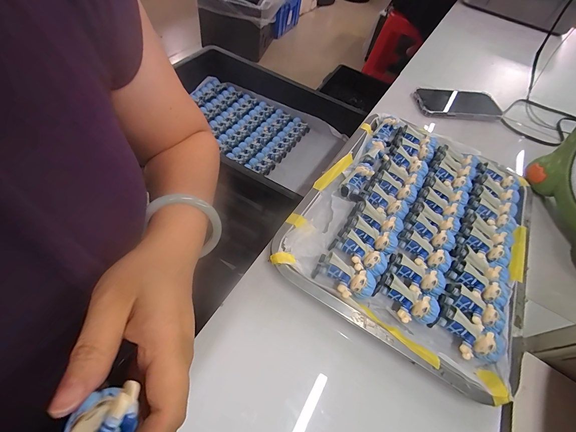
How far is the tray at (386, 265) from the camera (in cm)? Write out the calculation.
Edges: (274, 236), (516, 389)
Real size ≈ 36.2 cm
Size in the image = √((516 - 274)² + (389 - 236)²) = 286 px
Focal length ≈ 280 px
Distance = focal length · real size / size in the image = 280 · 36.2 / 286 = 35.4 cm
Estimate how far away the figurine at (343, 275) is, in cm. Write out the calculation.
Edges: (317, 263), (372, 293)
Real size ≈ 6.4 cm
Size in the image = √((372 - 317)² + (293 - 263)²) = 63 px
Distance = focal length · real size / size in the image = 280 · 6.4 / 63 = 28.4 cm
